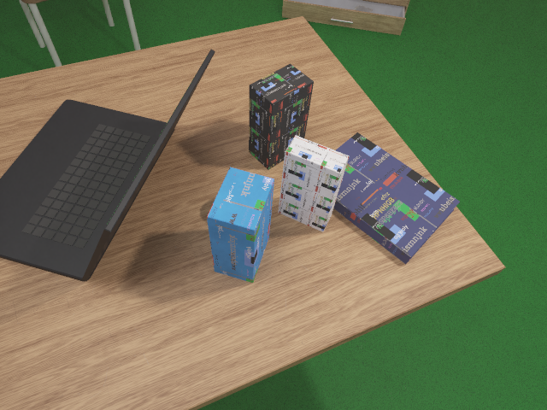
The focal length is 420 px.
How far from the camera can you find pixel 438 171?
1886mm

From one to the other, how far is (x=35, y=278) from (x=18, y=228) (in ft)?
0.32

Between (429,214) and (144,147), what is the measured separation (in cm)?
54.6

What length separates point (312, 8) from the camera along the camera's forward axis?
240.9 centimetres

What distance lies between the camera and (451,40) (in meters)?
2.46

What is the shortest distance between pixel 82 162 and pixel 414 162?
2.117 ft

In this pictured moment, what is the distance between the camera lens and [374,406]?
132.3 centimetres

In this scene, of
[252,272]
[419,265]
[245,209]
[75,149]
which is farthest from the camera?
[75,149]

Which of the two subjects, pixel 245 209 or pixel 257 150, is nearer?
pixel 245 209

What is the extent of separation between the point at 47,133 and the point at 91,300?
0.37 meters

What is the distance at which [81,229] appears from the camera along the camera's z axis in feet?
2.33

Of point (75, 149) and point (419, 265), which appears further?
point (75, 149)

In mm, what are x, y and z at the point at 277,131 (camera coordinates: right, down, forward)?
(7, -130, 748)

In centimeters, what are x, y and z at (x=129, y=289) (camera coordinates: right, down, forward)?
(-22.8, 13.4, 66.9)

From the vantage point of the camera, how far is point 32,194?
748 millimetres

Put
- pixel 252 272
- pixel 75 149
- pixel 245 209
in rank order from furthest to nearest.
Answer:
pixel 75 149 > pixel 252 272 > pixel 245 209

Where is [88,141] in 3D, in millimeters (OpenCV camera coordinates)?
(-359, -124, 823)

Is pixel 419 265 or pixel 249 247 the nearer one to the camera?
pixel 249 247

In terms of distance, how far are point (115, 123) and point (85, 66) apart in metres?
0.22

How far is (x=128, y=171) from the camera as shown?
0.79 meters

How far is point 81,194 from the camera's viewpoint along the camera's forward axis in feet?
2.47

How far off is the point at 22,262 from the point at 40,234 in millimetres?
52

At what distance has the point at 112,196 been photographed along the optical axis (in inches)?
29.66
